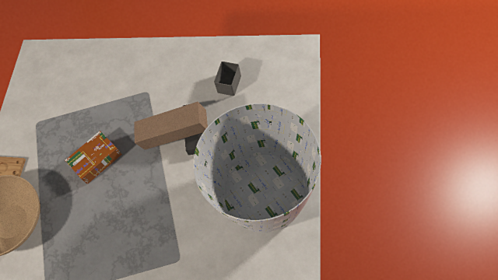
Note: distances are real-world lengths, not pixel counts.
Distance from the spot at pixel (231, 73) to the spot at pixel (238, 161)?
10 inches
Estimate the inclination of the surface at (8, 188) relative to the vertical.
49°
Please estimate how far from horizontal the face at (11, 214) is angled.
0°
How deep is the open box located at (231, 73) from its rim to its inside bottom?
2 inches
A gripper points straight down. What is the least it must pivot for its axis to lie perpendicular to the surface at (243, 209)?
0°
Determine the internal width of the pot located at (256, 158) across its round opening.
9 inches
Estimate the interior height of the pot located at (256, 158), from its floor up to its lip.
7 inches
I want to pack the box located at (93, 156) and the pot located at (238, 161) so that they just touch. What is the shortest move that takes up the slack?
10 inches
